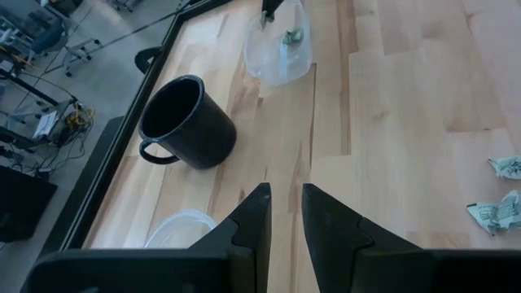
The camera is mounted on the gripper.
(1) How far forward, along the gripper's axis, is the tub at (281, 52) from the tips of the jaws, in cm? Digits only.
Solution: 35.1
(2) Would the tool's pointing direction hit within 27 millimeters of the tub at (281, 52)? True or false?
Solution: false
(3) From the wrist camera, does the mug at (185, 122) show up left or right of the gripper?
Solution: left
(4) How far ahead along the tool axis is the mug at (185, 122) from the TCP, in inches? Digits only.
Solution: 7.4
